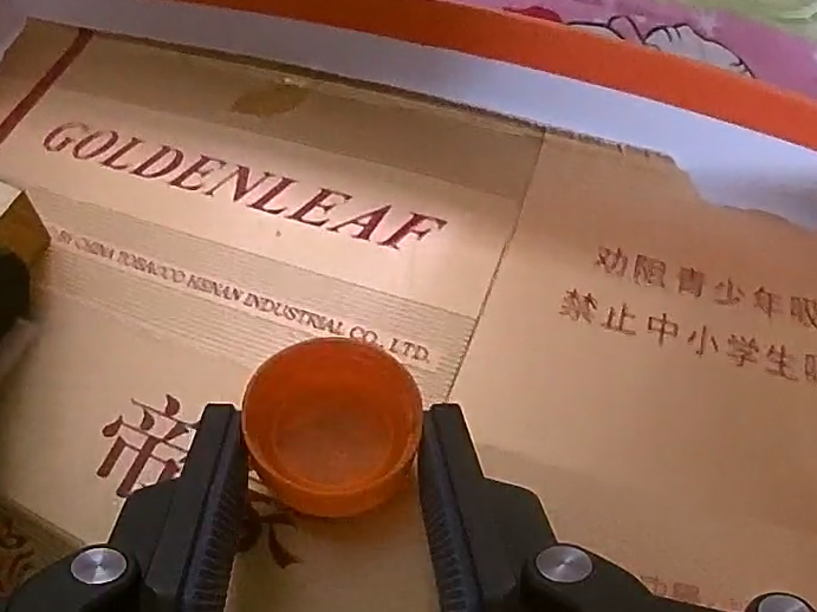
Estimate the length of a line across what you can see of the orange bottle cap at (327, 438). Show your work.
True size ≈ 3.1 cm
Endpoints: (316, 517), (343, 337)
Size in pixels = √((343 - 316)² + (517 - 337)²) = 182 px
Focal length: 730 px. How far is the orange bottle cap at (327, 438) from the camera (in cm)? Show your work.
Distance = focal length × true size / size in pixels = 730 × 3.1 / 182 = 12.4 cm
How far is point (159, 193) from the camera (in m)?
0.178
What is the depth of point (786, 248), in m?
0.150
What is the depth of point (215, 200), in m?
0.174
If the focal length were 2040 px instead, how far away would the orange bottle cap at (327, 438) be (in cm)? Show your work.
Distance = focal length × true size / size in pixels = 2040 × 3.1 / 182 = 34.7 cm
